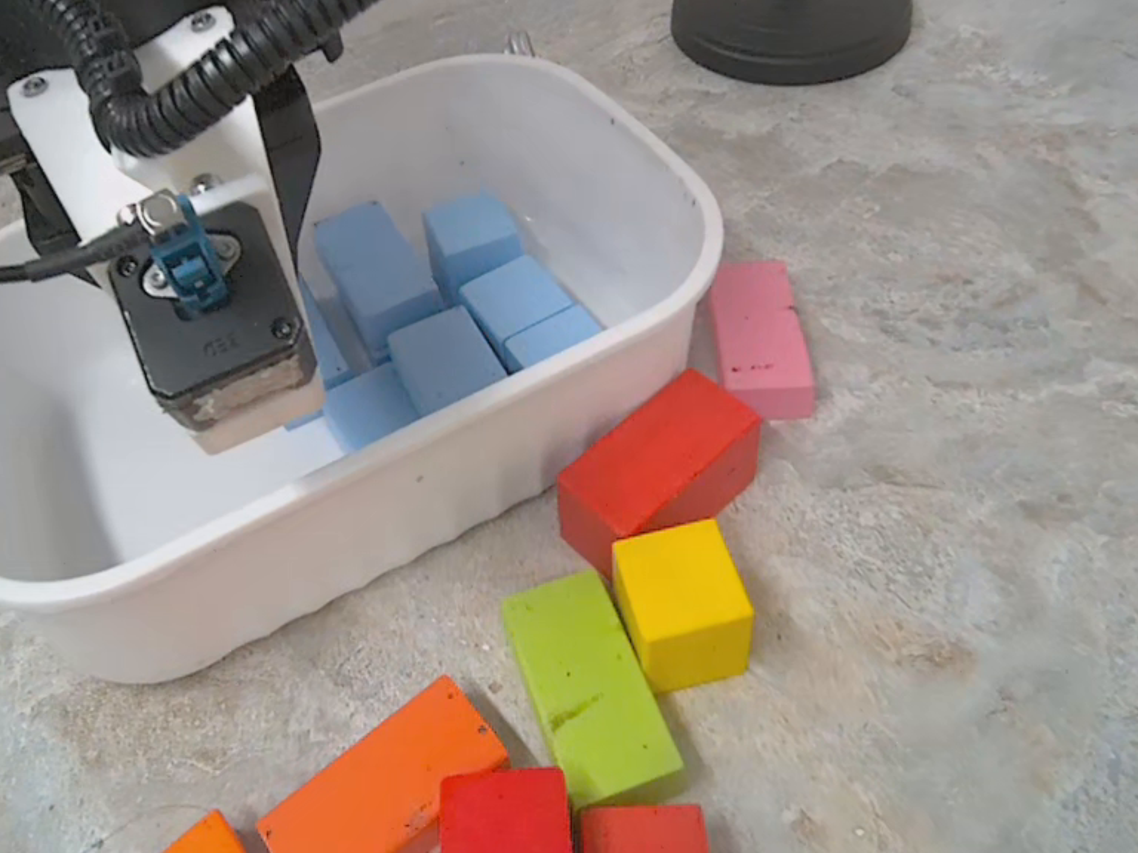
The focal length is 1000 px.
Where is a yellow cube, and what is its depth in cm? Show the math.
Pixel: (680, 588)
Endpoints: (624, 622), (745, 590)
Size in the image = sqrt((745 - 624)^2 + (622 - 590)^2) = 125 px
Physical size: about 3.3 cm
Distance = focal length * physical size / size in the image = 1000 * 3.3 / 125 = 26.4 cm
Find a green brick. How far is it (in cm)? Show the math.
Pixel: (600, 718)
Endpoints: (543, 587), (632, 793)
Size in the image = sqrt((632 - 543)^2 + (793 - 587)^2) = 224 px
Physical size: about 5.7 cm
Distance = focal length * physical size / size in the image = 1000 * 5.7 / 224 = 25.4 cm
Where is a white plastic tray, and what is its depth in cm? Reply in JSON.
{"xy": [28, 452], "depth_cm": 34.6}
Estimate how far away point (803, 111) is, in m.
0.461
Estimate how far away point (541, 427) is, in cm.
29.4
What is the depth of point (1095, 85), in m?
0.447
